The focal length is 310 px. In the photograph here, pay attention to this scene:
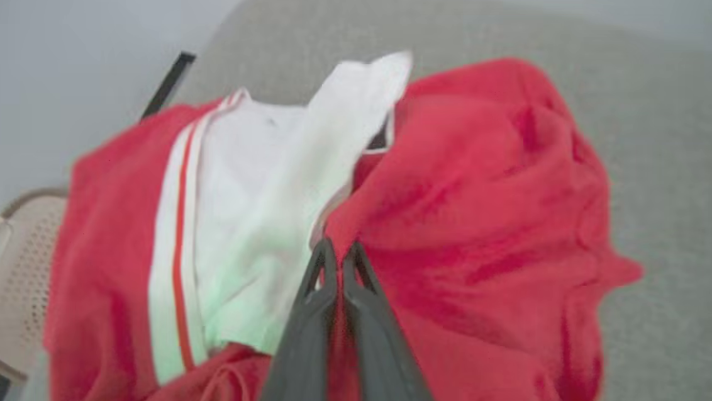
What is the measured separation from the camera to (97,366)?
5.62 inches

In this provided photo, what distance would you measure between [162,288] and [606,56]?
13.09 inches

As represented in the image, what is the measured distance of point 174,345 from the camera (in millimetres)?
143

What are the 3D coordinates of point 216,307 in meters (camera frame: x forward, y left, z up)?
(0.147, 0.069, -0.053)

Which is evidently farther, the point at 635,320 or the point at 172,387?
the point at 635,320

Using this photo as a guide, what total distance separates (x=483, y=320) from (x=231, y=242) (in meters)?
0.133

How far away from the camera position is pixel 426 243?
0.155 meters

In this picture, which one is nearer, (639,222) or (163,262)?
(163,262)

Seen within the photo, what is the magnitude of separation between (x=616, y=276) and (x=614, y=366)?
0.048 m

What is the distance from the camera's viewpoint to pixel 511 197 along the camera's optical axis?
16.4 centimetres

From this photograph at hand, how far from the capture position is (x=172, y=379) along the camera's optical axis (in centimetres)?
14.0

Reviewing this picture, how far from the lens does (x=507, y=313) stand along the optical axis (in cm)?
16.2

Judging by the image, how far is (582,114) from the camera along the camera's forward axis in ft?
0.744

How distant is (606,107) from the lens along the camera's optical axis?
230 millimetres

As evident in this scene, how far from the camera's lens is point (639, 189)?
20.4 cm

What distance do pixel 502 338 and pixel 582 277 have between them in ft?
0.196

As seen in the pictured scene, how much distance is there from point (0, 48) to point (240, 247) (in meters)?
0.490

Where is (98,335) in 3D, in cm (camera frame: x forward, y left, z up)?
(14.4, 13.0, -6.8)

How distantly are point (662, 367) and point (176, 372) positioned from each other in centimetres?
25.0

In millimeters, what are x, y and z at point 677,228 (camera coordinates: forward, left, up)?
(191, -200, -18)
